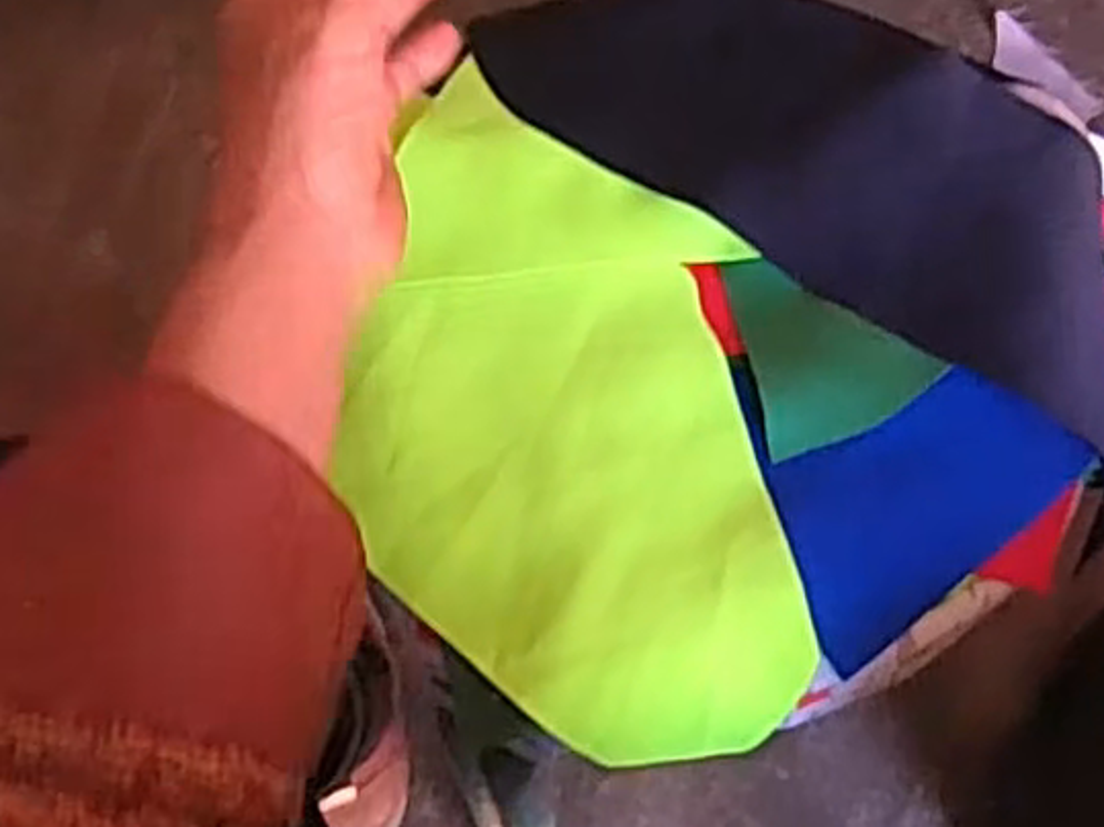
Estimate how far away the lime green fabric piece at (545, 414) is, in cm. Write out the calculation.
Edge pixels: (468, 57), (586, 758)
Actual size ≈ 24.7 cm
Size in the image = √((586 - 468)² + (758 - 57)²) = 711 px
Focal length ≈ 1350 px
Depth = focal length · actual size / size in the image = 1350 · 24.7 / 711 = 46.9 cm
